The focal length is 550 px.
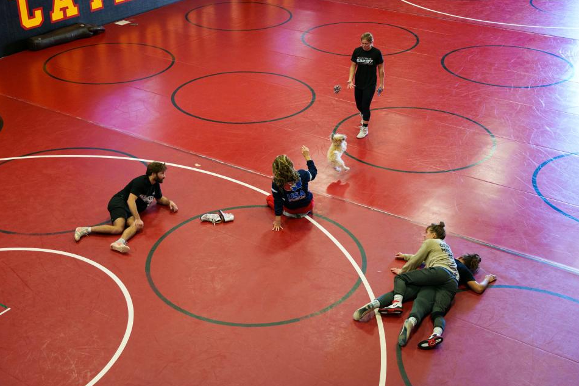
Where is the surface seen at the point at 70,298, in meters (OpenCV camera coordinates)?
(-2.33, 1.12, 5.90)

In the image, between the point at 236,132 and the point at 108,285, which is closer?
the point at 108,285

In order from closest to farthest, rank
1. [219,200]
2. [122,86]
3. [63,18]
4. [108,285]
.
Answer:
[108,285] < [219,200] < [122,86] < [63,18]

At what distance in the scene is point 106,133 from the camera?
937 centimetres

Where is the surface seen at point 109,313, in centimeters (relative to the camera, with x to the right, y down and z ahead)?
(-186, 124, 573)

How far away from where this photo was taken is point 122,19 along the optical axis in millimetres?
14950

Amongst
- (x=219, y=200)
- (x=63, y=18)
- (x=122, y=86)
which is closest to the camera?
(x=219, y=200)

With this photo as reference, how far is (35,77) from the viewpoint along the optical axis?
11.4 meters

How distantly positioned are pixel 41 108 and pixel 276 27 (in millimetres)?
6671

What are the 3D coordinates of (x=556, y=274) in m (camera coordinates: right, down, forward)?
(3.09, 0.94, 6.41)

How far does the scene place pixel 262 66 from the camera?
12.1 m

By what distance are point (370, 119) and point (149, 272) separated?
5303 millimetres

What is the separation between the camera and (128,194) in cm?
711

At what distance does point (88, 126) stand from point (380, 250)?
225 inches

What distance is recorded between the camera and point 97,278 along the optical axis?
20.3 ft

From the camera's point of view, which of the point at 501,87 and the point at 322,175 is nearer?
the point at 322,175

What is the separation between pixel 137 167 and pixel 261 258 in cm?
292

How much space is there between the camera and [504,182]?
8231 millimetres

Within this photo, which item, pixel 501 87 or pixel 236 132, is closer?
pixel 236 132

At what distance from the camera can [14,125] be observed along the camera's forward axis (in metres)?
9.55

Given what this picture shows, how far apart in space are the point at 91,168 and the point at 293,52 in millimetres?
6225

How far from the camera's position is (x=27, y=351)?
5.27 metres

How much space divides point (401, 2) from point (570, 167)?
9.84 m
